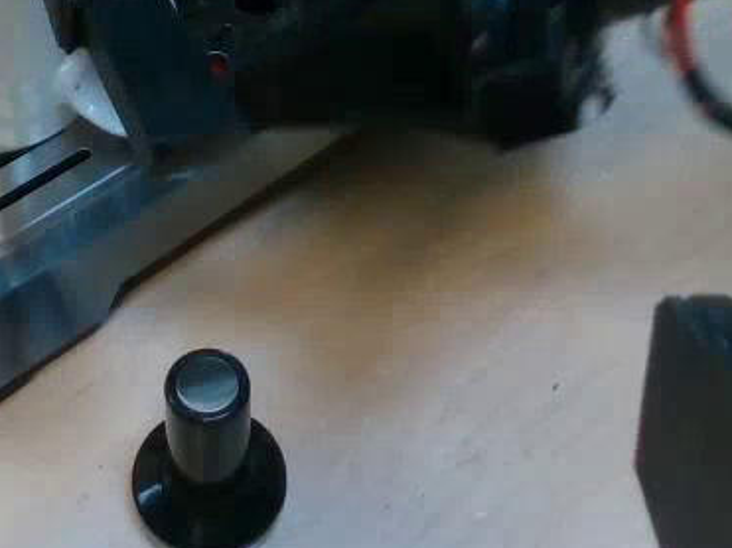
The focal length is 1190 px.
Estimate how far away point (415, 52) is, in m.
0.306
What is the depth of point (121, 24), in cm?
25.5
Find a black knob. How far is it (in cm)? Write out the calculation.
Location: (210, 472)
Opposite edges: (151, 434), (284, 484)
Size in pixels = sqrt((284 - 151)^2 + (484 - 434)^2) = 142 px
Physical size: about 4.6 cm
Depth = focal length * physical size / size in pixels = 1190 * 4.6 / 142 = 38.5 cm
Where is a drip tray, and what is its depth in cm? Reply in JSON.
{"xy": [8, 255], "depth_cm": 38.3}
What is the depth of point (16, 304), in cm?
38.0
